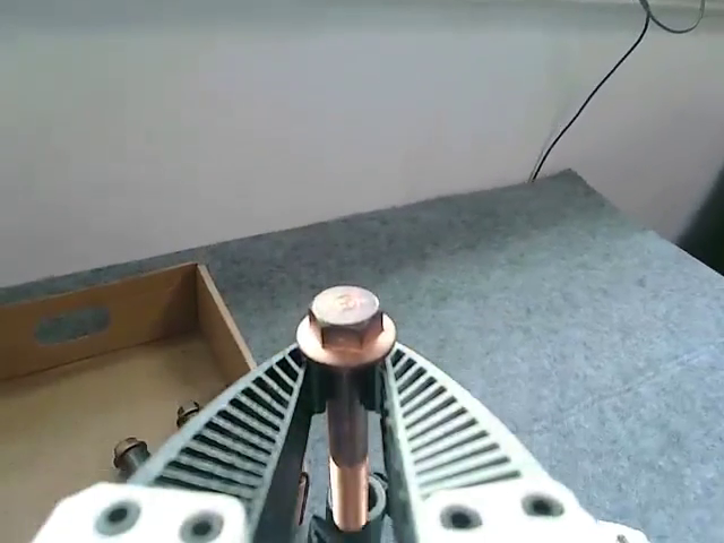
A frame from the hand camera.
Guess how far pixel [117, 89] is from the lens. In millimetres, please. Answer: Roughly 369 millimetres.
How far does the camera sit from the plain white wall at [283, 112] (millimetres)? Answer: Roughly 454 millimetres.
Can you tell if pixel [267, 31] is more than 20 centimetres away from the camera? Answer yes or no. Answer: Yes
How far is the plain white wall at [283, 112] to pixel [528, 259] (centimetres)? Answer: That's roughly 30.0 centimetres.
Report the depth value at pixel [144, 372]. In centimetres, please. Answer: I'd estimate 35.5 centimetres.
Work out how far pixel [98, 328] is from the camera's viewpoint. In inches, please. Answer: It's about 13.9 inches away.
